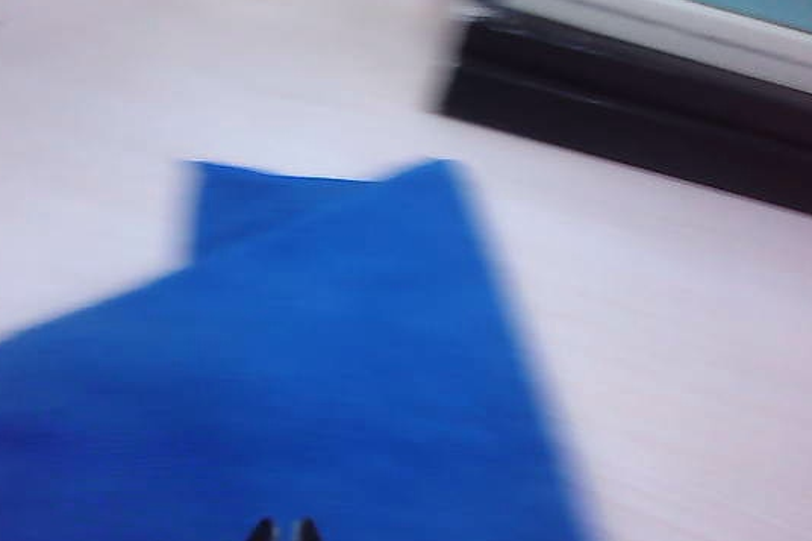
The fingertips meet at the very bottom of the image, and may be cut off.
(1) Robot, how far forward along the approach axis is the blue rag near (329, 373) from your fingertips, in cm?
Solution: 9.9 cm
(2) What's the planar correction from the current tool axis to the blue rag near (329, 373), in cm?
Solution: 0.1 cm to the right, 5.8 cm down
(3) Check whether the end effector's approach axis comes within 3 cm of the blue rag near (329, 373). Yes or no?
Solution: no
